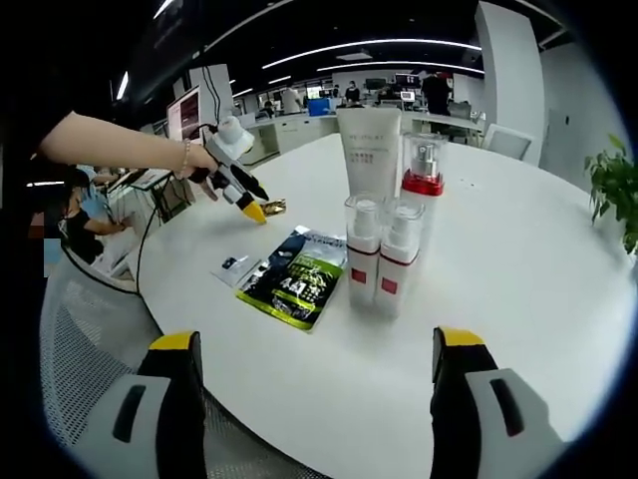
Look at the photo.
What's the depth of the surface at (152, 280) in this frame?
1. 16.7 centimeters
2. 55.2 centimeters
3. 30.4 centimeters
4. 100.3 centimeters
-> 3. 30.4 centimeters
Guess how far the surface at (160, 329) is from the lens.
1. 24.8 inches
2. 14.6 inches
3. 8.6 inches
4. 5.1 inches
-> 3. 8.6 inches
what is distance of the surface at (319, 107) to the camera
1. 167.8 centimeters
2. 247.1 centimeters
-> 2. 247.1 centimeters
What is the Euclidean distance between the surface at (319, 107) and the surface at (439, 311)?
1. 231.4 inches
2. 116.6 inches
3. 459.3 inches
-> 2. 116.6 inches
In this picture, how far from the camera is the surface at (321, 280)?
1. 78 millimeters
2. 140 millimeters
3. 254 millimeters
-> 3. 254 millimeters
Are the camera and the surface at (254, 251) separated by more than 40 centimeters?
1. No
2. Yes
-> 1. No
